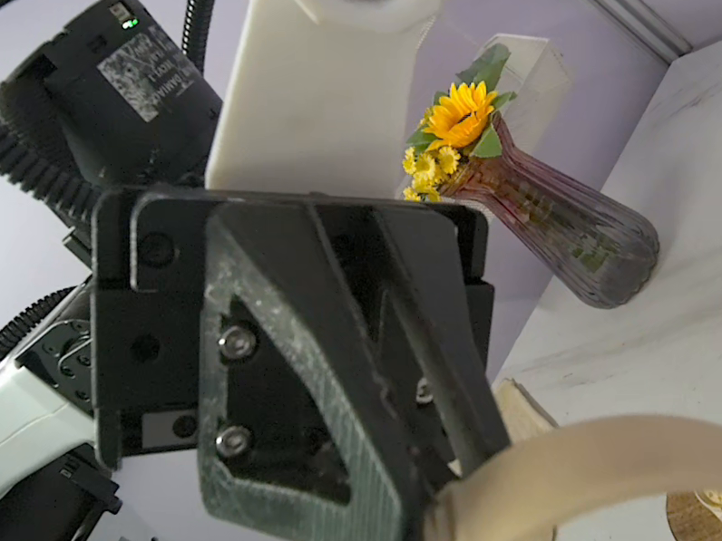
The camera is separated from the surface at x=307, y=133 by 6.1 in.
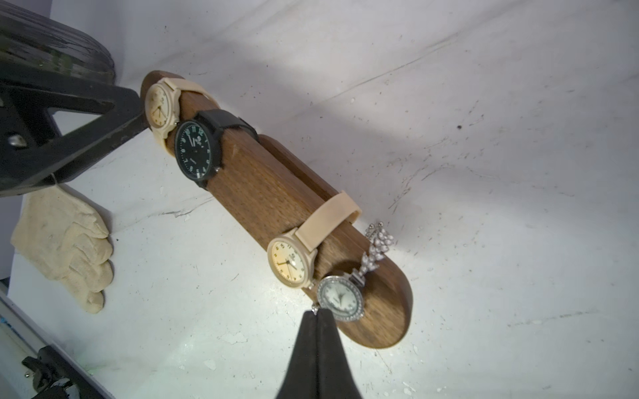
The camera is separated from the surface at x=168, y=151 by 6.9 in.
